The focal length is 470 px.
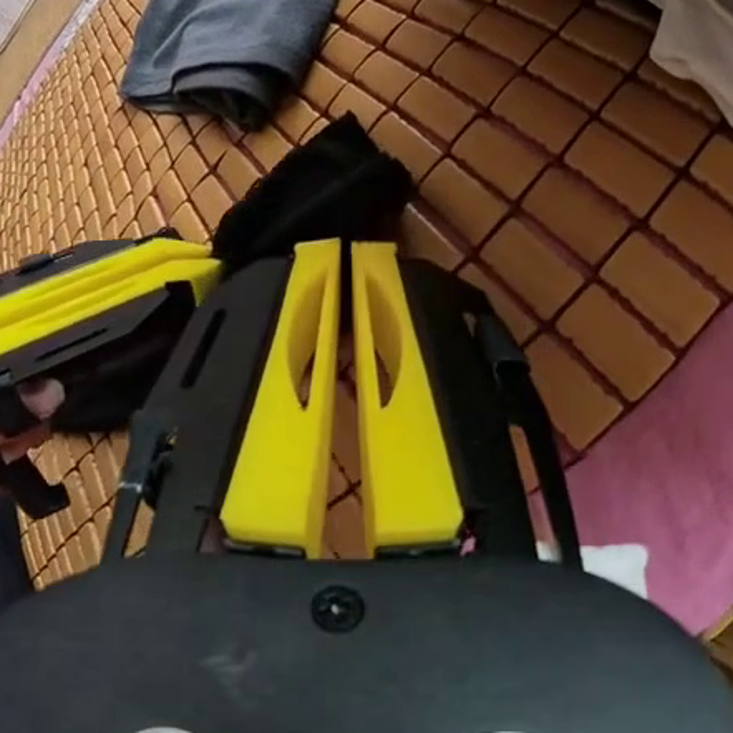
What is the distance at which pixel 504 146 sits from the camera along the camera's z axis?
196 mm

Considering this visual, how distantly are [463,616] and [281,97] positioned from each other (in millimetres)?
321

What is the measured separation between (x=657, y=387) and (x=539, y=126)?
12.5 centimetres

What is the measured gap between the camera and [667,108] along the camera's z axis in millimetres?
156

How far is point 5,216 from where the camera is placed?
581 millimetres

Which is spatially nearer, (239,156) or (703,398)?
(703,398)

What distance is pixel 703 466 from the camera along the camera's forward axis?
0.497 ft

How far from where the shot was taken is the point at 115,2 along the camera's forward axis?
1.693 ft

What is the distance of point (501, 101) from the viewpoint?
0.197 metres

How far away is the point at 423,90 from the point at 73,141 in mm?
501

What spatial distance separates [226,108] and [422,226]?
198 millimetres

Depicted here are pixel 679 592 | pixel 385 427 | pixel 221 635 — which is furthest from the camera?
pixel 679 592

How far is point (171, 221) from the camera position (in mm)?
321

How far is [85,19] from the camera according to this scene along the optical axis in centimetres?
58.5

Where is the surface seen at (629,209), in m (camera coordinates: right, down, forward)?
(0.109, -0.058, 0.166)

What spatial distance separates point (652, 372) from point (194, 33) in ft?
1.379

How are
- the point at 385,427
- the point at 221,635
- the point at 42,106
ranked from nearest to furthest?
the point at 221,635 → the point at 385,427 → the point at 42,106

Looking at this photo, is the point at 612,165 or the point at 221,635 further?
the point at 612,165

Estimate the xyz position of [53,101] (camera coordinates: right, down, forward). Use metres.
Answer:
(-0.523, -0.407, 0.569)

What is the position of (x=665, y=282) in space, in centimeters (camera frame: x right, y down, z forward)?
(11.6, -2.6, 15.9)

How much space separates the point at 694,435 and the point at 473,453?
132 mm

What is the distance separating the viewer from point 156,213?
1.103 ft

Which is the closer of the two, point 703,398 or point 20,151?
point 703,398
